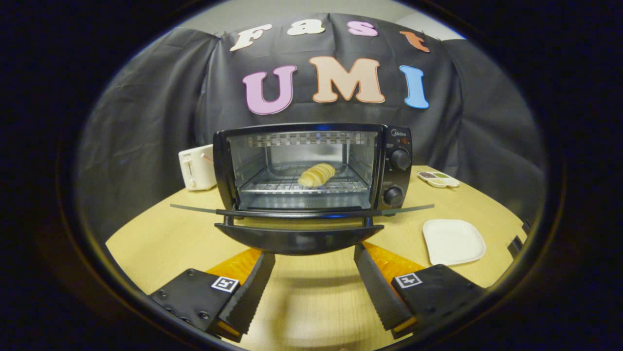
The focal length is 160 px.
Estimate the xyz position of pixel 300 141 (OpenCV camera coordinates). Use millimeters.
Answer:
(-28, -84, 279)

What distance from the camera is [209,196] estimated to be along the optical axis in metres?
0.415

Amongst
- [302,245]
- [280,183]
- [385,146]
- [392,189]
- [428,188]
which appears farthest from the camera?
[428,188]

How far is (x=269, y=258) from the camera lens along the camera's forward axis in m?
0.121

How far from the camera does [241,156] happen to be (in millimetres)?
274

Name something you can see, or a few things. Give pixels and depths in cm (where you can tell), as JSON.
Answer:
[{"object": "black toaster oven", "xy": [396, 161], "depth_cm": 22.9}, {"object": "wire rack", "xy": [272, 187]}, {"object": "handle bar", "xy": [302, 213]}, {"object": "tabletop", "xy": [160, 233]}, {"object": "pale yellow bread roll", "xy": [317, 175], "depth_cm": 29.5}, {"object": "white toaster", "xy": [196, 167], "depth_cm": 41.5}]

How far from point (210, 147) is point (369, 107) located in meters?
0.687

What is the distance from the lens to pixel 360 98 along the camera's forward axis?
0.617 metres

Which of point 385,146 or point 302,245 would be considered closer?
point 302,245

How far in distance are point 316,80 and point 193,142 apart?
788mm

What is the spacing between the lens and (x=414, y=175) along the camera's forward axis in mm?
585

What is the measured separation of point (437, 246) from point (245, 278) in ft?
0.931

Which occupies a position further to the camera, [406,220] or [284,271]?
[406,220]

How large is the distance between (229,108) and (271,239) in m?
0.870

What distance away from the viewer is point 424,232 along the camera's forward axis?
227mm

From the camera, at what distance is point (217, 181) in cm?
23.7

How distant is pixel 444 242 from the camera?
0.639ft

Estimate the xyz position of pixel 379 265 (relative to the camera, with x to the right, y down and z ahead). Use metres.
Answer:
(0.045, 0.068, 0.091)
